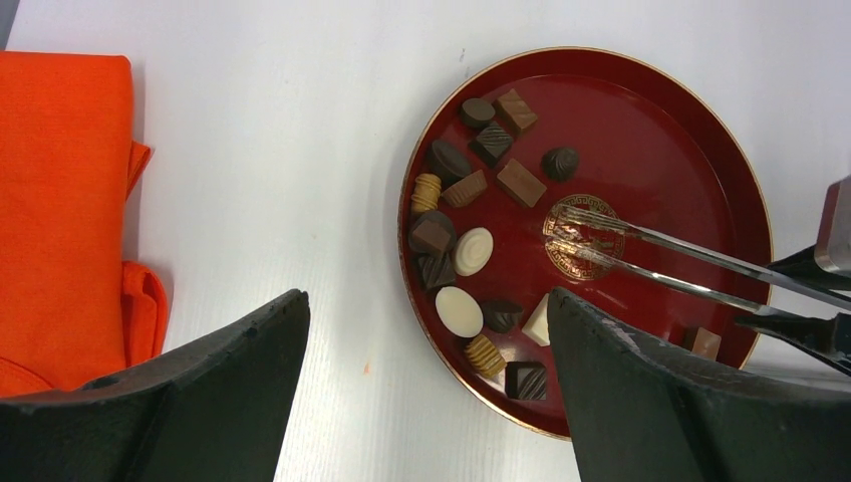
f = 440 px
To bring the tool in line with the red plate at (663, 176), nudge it right.
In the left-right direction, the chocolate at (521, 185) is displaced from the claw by 7.1 cm right.
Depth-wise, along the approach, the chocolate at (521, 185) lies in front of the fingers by 16.4 cm.
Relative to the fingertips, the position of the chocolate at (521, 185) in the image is higher.
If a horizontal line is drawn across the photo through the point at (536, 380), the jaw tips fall above it.
